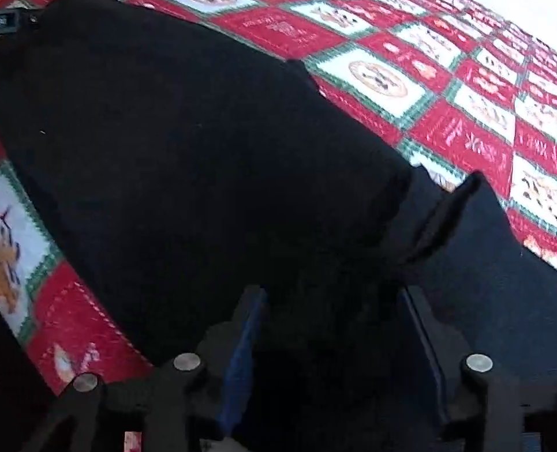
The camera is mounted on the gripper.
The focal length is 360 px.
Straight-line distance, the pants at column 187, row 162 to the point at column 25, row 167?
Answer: 3.7 in
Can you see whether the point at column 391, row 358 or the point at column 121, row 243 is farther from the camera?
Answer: the point at column 121, row 243
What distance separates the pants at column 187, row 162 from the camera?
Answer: 6.2 in
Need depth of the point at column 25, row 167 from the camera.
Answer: 5.9 in
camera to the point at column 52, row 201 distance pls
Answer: 5.7 in
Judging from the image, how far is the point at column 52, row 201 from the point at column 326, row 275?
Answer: 5.1 in
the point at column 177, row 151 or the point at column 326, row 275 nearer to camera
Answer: the point at column 326, row 275
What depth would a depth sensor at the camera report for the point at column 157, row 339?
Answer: 5.0 in
